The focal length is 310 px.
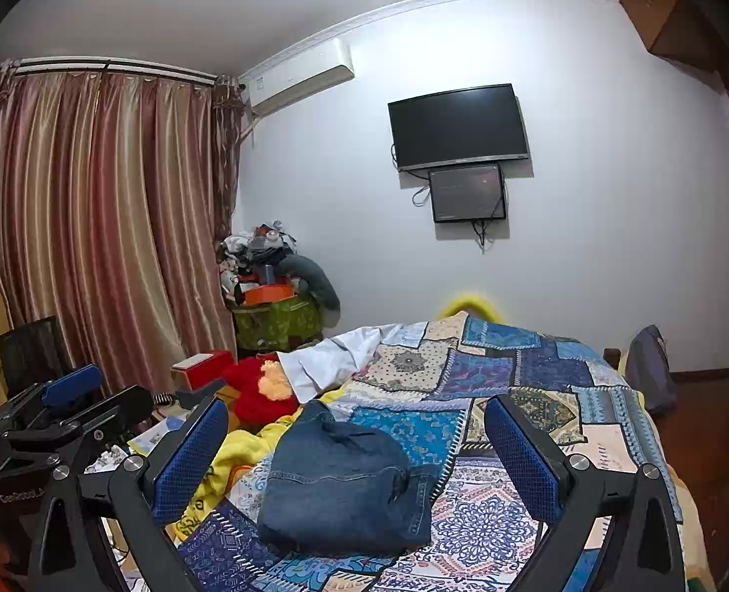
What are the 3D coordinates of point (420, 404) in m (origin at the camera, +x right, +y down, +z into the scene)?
(0.128, 0.245, 0.654)

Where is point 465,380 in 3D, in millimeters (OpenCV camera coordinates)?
(274, 228, 773)

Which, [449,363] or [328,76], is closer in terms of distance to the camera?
[449,363]

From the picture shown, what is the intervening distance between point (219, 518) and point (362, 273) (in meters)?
1.709

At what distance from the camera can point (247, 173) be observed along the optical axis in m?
2.254

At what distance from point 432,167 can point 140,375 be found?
2.097m

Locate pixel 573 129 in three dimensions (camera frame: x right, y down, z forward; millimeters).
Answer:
(1155, -926, 1195)

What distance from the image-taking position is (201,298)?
6.094 feet

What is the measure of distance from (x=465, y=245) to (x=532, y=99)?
983mm

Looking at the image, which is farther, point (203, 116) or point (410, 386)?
point (203, 116)

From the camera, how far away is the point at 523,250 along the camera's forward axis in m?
1.508

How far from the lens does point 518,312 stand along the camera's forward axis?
62.63 inches

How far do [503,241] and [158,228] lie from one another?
212.8cm

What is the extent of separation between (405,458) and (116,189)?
6.595 feet

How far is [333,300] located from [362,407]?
1.396 metres

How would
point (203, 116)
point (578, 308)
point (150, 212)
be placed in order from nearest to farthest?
point (578, 308) < point (150, 212) < point (203, 116)

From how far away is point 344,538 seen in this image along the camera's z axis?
1.000 ft

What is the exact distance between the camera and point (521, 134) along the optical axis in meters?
1.301

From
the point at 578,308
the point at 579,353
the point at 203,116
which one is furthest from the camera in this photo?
the point at 203,116

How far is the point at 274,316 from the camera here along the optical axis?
1777 mm

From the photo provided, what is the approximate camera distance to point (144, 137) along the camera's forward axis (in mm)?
1466

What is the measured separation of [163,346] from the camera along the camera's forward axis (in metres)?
1.561
